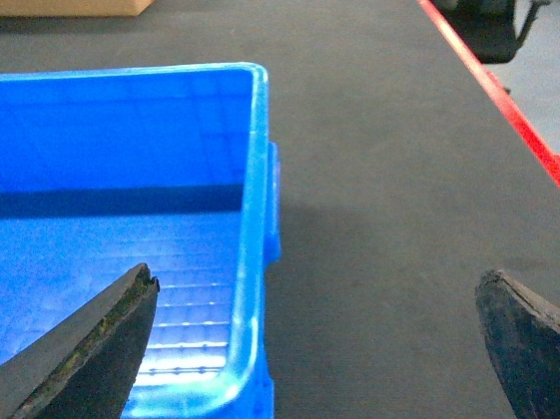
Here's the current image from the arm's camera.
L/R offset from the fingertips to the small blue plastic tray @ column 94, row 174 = Left 243 mm.
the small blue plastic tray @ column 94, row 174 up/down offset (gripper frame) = Down 158 mm.
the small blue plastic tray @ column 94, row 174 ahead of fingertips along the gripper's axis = 344 mm.
